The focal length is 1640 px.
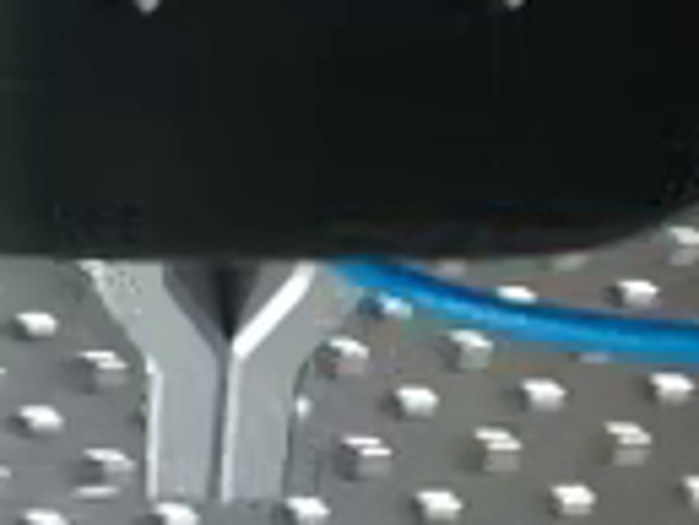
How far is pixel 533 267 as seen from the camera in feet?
0.939

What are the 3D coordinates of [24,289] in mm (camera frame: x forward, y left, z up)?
(275, 55, -4)

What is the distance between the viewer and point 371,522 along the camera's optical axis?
0.250 m

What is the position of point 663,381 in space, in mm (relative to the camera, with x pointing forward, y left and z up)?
(273, -49, -19)

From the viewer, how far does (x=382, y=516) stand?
25.1 cm

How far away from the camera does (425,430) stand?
262 mm

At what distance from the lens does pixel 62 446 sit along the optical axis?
0.834 feet

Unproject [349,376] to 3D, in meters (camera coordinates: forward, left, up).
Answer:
(0.268, 0.000, -0.018)

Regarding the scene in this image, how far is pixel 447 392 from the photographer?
0.877 ft

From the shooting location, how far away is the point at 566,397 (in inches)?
10.59

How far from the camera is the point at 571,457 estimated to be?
26.1 centimetres

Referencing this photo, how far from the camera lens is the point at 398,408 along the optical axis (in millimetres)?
265
